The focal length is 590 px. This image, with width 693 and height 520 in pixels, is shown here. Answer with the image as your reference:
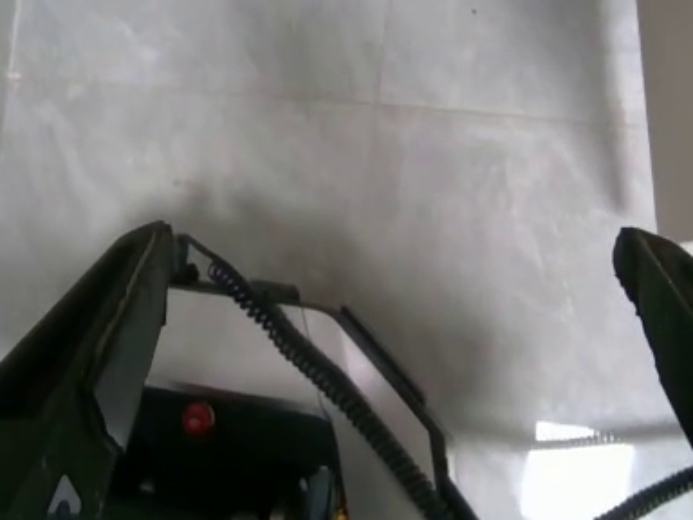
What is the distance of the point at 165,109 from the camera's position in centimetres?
85.2

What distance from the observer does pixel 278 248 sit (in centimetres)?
81.2

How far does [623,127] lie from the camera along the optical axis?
732 mm

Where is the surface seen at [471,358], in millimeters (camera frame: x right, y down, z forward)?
(161, 127, 760)

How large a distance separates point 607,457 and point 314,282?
0.430 meters

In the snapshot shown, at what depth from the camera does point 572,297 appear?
73.7cm

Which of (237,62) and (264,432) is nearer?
(264,432)

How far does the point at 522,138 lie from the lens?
2.478 feet

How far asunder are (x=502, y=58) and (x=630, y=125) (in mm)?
182

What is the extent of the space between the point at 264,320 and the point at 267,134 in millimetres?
372

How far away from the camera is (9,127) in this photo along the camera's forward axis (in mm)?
898

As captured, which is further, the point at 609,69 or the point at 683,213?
the point at 609,69

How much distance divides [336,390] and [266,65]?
0.504 m

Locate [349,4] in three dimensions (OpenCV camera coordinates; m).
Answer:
(0.003, -0.350, 0.806)

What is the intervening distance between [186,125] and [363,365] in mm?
493

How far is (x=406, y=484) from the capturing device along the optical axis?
508 millimetres

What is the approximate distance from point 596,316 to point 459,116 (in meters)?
0.309

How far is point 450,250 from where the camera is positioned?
768 mm

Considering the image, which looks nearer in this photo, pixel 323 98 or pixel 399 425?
pixel 399 425

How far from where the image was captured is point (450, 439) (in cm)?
76.0

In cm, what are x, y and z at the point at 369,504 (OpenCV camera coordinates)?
(1.9, 21.4, 51.8)
